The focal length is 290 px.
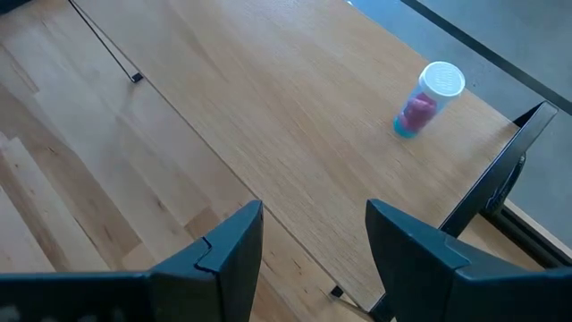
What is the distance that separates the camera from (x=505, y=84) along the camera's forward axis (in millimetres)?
1511

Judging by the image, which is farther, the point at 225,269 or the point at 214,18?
the point at 214,18

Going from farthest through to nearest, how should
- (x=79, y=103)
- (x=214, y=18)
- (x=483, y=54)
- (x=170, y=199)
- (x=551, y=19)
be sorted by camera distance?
(x=551, y=19)
(x=483, y=54)
(x=79, y=103)
(x=170, y=199)
(x=214, y=18)

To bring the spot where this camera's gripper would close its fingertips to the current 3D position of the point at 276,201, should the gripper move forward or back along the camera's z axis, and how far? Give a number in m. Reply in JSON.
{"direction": "forward", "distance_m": 0.102}

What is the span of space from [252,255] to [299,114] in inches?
6.73

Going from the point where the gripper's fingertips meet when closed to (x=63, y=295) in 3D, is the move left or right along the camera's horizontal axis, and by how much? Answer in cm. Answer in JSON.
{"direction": "left", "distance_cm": 3.8}

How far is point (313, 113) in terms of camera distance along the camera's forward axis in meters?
0.242

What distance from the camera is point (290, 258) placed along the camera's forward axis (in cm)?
34.0

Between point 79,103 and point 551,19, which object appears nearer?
point 79,103

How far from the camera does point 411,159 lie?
227mm

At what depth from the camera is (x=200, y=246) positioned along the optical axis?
0.227ft

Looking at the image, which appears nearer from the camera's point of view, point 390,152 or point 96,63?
point 390,152

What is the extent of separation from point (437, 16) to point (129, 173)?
6.247ft

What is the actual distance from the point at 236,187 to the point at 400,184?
215 millimetres

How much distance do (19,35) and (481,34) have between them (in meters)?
1.999

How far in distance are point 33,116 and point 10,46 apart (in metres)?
0.142

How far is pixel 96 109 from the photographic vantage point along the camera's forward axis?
0.403 meters

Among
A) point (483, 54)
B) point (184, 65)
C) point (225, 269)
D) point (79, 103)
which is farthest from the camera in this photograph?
point (483, 54)

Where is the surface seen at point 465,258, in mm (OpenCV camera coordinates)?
(38, 21, 63)

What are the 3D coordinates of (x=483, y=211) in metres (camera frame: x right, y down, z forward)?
(0.238, 0.062, 0.356)

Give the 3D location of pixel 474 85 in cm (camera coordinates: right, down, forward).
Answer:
(95.6, -39.8, 150.2)

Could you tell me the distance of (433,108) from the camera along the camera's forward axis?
195mm

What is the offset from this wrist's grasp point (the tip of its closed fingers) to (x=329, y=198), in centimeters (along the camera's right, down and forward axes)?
(1.7, 0.8, 10.4)

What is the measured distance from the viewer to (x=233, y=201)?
14.27 inches

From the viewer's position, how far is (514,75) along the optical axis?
153.6 cm

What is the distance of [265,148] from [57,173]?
314mm

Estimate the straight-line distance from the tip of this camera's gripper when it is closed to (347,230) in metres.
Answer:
0.104
